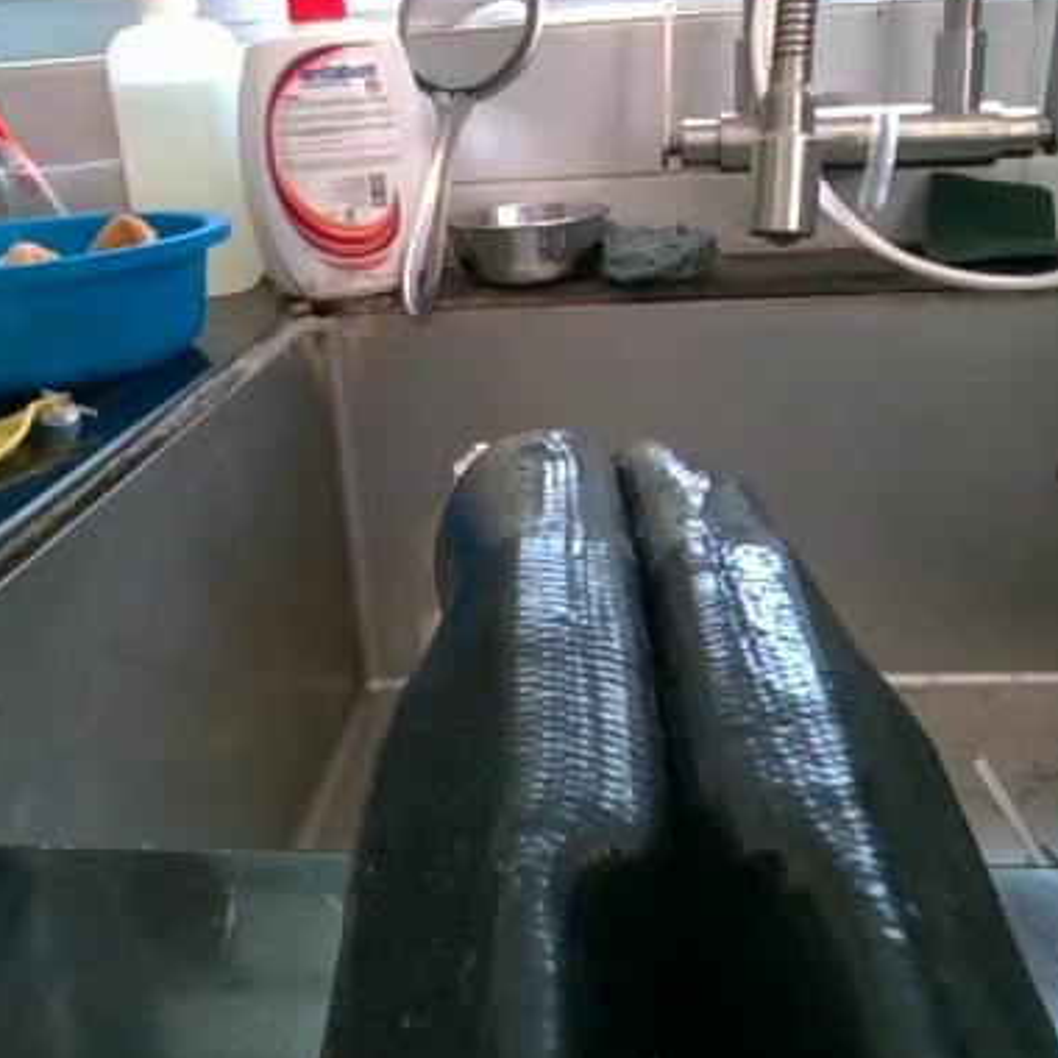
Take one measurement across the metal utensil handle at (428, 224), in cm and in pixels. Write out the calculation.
Physical size ≈ 11.7 cm
Endpoints: (411, 315), (453, 96)
Size in pixels = √((453 − 411)² + (315 − 96)²) = 223 px
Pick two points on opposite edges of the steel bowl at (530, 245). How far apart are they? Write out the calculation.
Physical size ≈ 7.5 cm
Endpoints: (452, 245), (597, 245)
Size in pixels = 597 − 452 = 145 px
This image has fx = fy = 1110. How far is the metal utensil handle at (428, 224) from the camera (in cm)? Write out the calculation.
Depth = focal length × physical size / size in pixels = 1110 × 11.7 / 223 = 58.2 cm
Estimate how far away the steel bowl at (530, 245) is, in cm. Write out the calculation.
Depth = focal length × physical size / size in pixels = 1110 × 7.5 / 145 = 57.4 cm
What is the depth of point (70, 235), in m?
0.531
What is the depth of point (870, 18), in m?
0.562
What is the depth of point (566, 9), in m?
0.634
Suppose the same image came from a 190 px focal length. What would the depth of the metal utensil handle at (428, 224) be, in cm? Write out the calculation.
Depth = focal length × physical size / size in pixels = 190 × 11.7 / 223 = 10.0 cm
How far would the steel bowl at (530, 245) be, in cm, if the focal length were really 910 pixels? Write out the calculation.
Depth = focal length × physical size / size in pixels = 910 × 7.5 / 145 = 47.1 cm
